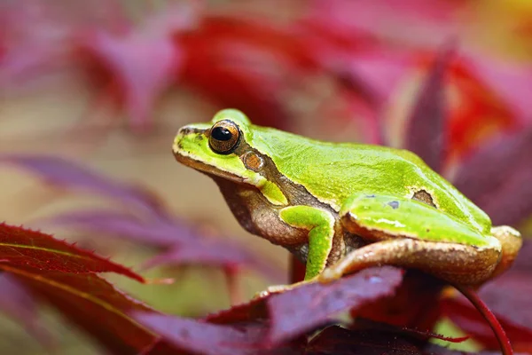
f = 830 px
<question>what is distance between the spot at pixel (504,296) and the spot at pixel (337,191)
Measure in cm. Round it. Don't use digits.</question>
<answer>Two centimetres.</answer>
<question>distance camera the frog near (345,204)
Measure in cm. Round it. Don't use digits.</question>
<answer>Nine centimetres.</answer>
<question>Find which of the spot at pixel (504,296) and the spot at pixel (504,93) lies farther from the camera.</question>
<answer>The spot at pixel (504,93).</answer>
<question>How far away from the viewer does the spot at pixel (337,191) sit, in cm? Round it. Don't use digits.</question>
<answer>Nine centimetres.</answer>
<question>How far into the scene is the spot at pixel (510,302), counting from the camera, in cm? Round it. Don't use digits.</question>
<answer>Nine centimetres.</answer>
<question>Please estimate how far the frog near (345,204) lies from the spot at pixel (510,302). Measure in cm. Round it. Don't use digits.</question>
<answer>Two centimetres.</answer>
